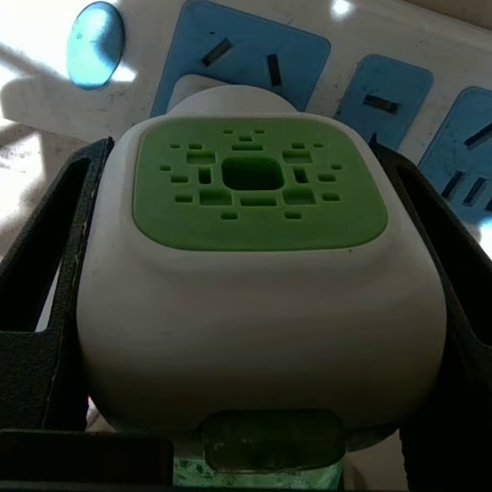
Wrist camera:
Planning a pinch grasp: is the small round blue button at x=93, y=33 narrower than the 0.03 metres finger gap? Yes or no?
Yes
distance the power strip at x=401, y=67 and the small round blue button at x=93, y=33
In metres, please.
My estimate is 0.070 metres.
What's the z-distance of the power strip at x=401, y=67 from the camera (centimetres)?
The power strip at x=401, y=67 sits about 12.7 centimetres away.
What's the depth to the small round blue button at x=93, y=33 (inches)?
Estimated at 5.2 inches.
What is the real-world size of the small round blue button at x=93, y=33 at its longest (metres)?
My estimate is 0.021 metres.
